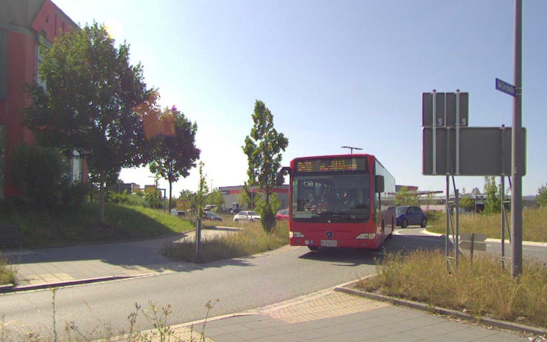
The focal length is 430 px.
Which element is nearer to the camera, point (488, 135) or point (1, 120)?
point (488, 135)

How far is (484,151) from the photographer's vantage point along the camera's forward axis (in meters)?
8.71

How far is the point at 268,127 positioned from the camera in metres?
20.0

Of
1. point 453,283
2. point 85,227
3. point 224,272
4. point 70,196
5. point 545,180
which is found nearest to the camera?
point 453,283

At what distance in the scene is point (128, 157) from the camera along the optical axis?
1635 cm

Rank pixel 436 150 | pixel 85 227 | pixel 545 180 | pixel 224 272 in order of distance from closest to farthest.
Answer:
pixel 436 150, pixel 224 272, pixel 85 227, pixel 545 180

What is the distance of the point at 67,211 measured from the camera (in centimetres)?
1865

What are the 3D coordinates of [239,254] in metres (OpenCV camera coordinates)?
(-1.03, 2.37, 12.51)

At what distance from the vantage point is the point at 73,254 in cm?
1141

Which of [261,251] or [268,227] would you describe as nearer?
[261,251]

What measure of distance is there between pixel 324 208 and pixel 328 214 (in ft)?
4.58

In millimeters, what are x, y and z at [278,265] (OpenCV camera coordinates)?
(97, 2138, 10007)

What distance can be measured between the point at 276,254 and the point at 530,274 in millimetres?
6896

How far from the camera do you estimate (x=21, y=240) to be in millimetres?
13203

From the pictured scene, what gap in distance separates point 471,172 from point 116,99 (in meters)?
12.9

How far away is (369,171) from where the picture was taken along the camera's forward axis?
12.6 m

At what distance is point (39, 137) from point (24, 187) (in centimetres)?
438

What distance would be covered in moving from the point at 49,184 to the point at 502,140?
17.4 meters

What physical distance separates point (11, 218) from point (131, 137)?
5732 millimetres

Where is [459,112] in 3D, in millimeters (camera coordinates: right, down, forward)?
(3529, -1068, 8735)

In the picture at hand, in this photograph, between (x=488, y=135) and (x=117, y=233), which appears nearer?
(x=488, y=135)

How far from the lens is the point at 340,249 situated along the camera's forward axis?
14.0 meters

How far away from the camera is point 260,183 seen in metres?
20.0
